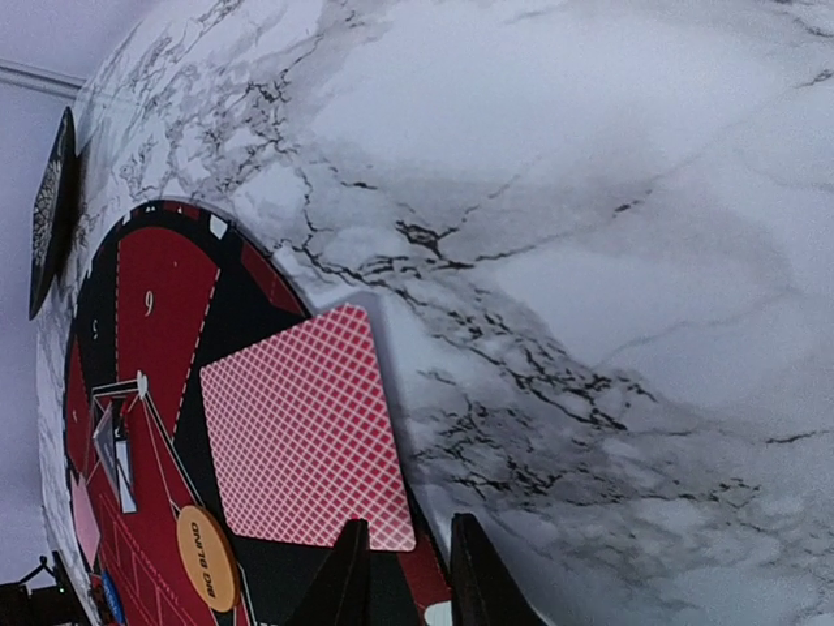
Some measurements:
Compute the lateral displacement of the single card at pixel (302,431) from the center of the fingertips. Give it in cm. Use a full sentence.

Laterally, the single card at pixel (302,431) lies away from the gripper tips by 3.1 cm left.

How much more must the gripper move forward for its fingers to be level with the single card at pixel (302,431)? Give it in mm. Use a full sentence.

The single card at pixel (302,431) lies ahead of the gripper tips, along the gripper axis, by 36 mm.

